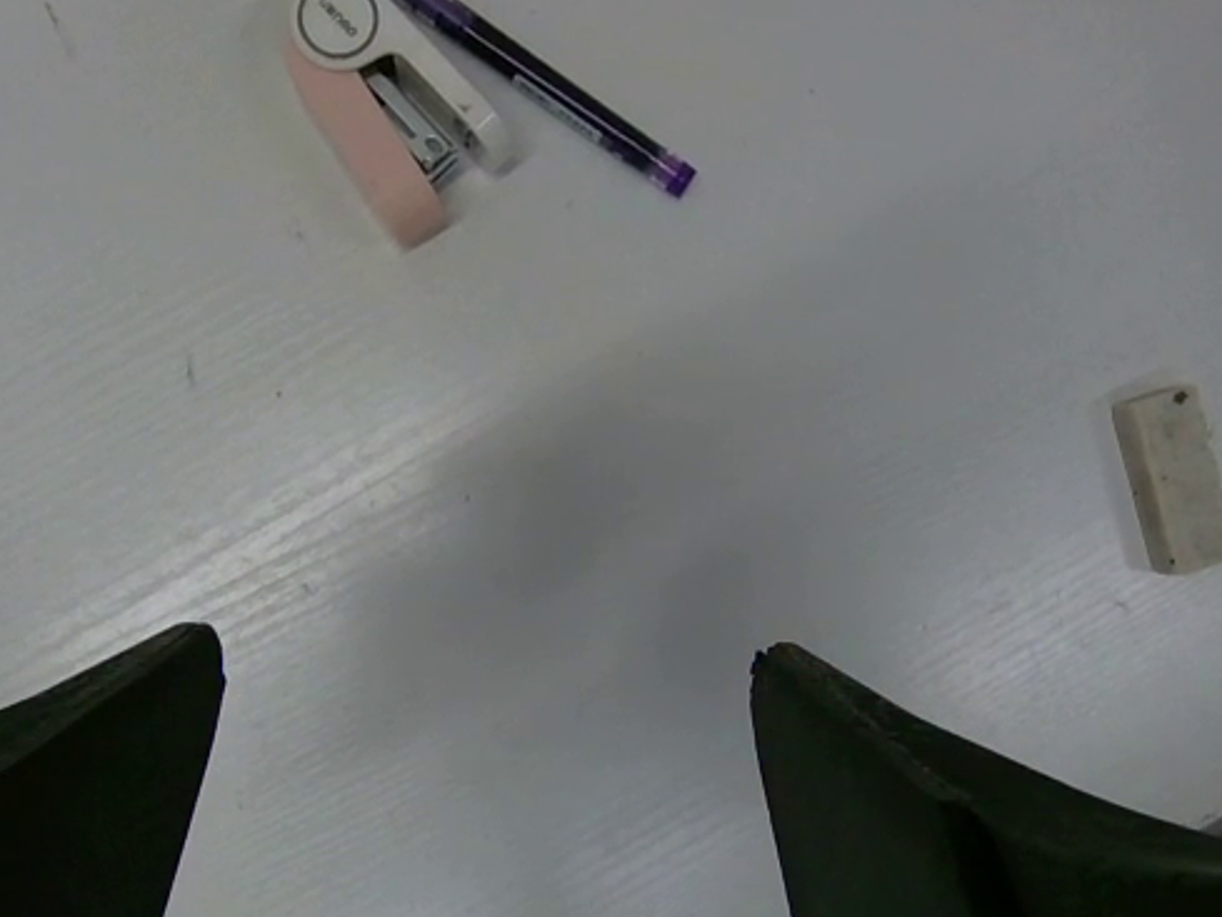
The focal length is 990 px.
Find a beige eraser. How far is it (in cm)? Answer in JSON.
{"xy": [1165, 451], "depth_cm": 28.8}
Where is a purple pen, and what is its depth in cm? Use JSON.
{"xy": [606, 138], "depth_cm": 27.9}
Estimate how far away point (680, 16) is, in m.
0.282
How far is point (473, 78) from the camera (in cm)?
28.0
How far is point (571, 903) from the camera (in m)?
0.296
